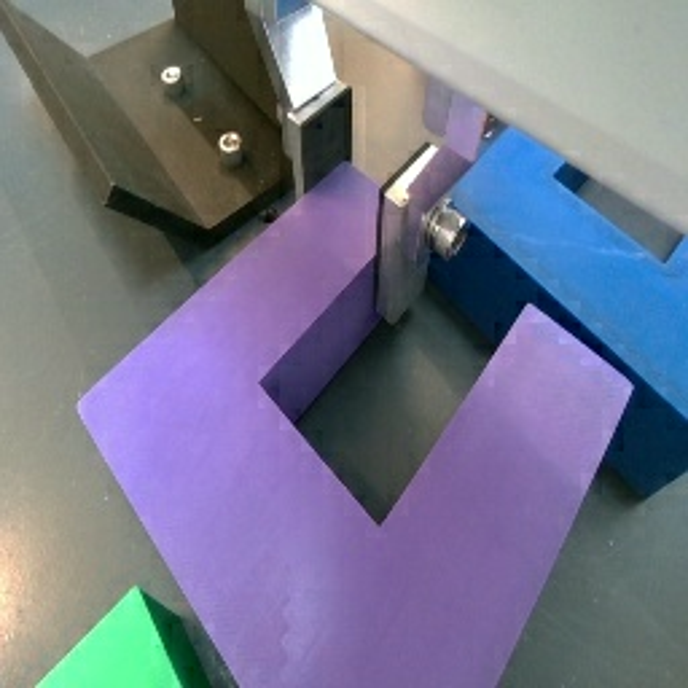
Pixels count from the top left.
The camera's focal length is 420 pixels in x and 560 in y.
Less than 50mm between the lens and the U-shaped block at 232,404? Write 1 for yes and 0 for no.
0

Let me know the depth of the black fixture at 162,122. Give it in millimetres.
Around 190mm.

Give me the depth of pixel 385,425. Give it in millimetres.
Around 136mm.

The black fixture at 162,122 from the U-shaped block at 232,404, distance? Give it in millimetres.
Around 130mm.

